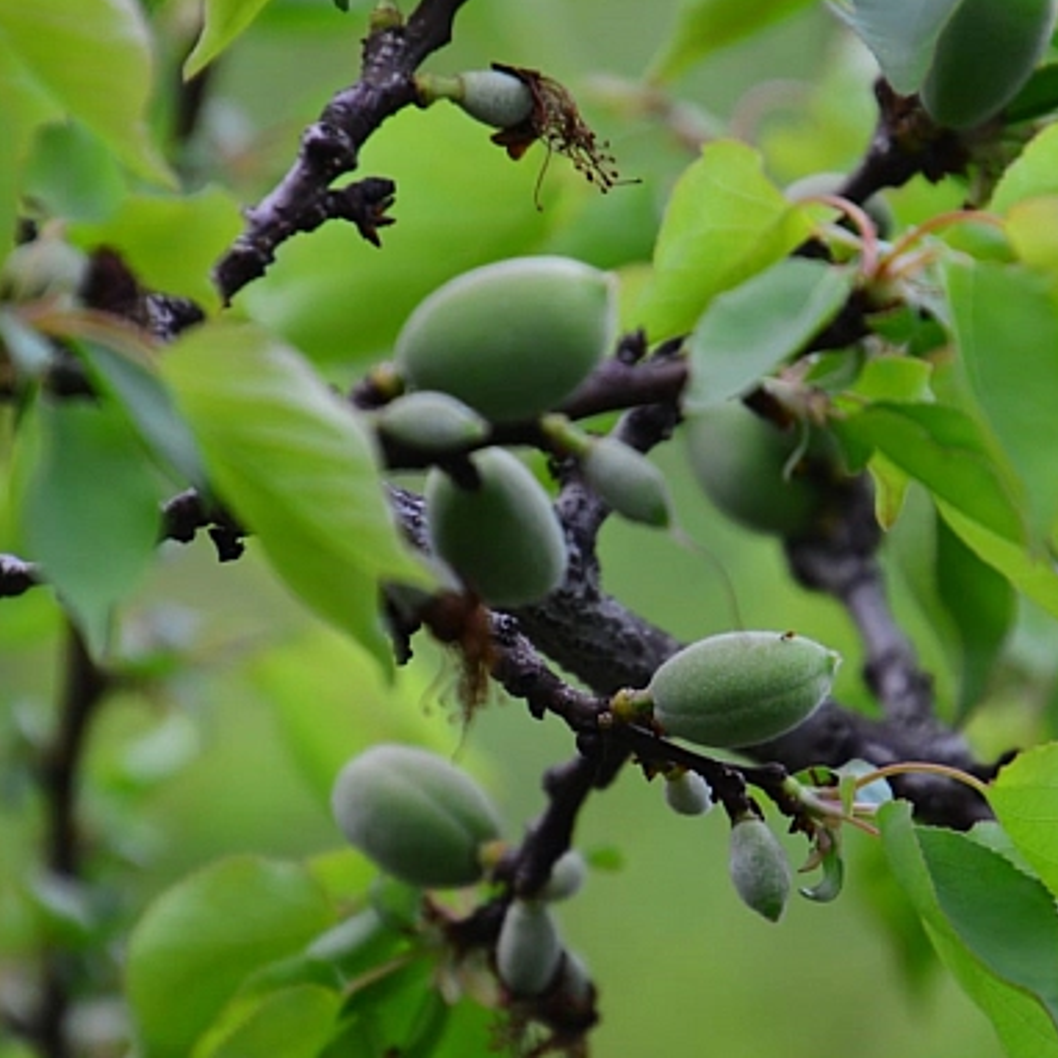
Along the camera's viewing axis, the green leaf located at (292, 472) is 11.2 in out.
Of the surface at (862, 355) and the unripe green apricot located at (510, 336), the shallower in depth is the unripe green apricot located at (510, 336).
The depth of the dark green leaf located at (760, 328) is 13.2 in.
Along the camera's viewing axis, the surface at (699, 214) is 13.9 in out.
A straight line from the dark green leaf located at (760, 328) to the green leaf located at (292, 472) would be 2.8 in long.
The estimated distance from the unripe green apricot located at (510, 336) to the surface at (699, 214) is 1.7 in.
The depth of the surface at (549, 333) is 12.7 in.
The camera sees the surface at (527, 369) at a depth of 12.7 in.
